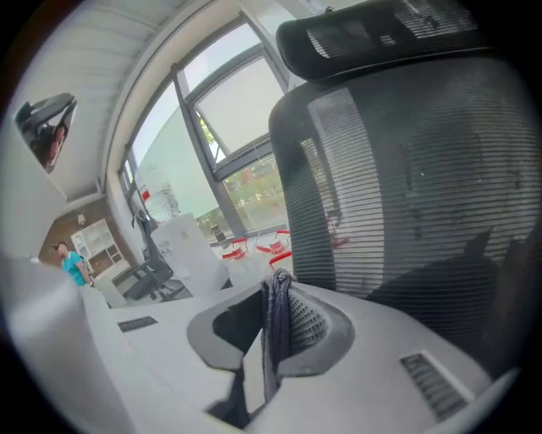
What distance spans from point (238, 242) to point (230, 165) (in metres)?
0.654

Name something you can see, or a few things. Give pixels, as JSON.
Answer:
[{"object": "grey cloth", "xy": [274, 330]}]

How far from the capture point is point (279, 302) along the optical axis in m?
0.092

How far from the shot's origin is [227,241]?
1406 millimetres

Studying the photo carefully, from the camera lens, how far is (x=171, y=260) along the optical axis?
2.669 feet

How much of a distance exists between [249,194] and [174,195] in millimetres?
658

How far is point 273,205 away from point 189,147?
1.083 meters

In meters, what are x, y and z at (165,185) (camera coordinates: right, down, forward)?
(-0.854, -0.261, 0.820)

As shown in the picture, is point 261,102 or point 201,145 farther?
point 201,145

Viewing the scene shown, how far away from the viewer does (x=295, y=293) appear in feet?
0.293

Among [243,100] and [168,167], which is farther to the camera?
[168,167]

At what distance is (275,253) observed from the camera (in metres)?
0.708

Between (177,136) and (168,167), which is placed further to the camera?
(168,167)

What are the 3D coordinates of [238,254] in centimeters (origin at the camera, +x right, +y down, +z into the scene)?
(-22.8, 22.7, 78.0)

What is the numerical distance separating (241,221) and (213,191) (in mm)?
417

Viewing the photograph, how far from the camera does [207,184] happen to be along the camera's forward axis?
4.028ft

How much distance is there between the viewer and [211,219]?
1.428 meters

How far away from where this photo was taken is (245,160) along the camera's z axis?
100.3 cm
